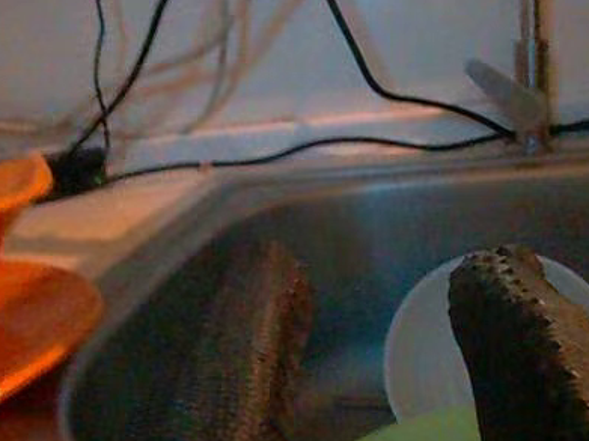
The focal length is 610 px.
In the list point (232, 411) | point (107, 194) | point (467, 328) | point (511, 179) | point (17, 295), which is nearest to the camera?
point (232, 411)

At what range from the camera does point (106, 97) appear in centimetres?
60.3

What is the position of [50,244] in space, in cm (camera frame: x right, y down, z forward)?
(-17.4, 1.7, 44.1)

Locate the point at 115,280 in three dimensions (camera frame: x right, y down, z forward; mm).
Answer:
(-100, 34, 345)

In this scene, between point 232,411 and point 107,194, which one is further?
point 107,194

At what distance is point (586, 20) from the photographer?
493mm

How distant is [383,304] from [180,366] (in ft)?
1.471

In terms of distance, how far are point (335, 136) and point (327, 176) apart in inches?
2.89

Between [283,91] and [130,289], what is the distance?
30.1 centimetres

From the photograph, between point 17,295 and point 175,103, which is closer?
point 17,295

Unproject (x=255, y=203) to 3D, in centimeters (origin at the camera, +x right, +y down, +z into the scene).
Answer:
(-3.0, -1.3, 47.9)

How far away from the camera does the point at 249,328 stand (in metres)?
0.074

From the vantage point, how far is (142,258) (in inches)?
14.89

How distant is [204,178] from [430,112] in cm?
21.5

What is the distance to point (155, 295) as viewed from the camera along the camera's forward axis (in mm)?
342

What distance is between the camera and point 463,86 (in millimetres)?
531

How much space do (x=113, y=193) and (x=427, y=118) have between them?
292 mm

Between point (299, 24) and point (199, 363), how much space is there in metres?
0.516

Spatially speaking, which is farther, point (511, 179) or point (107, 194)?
point (107, 194)

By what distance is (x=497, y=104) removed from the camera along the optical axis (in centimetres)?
45.6

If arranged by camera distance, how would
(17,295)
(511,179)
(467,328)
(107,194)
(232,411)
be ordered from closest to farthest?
(232,411) → (467,328) → (17,295) → (511,179) → (107,194)

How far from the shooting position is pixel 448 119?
1.738ft

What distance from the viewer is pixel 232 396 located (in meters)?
0.065
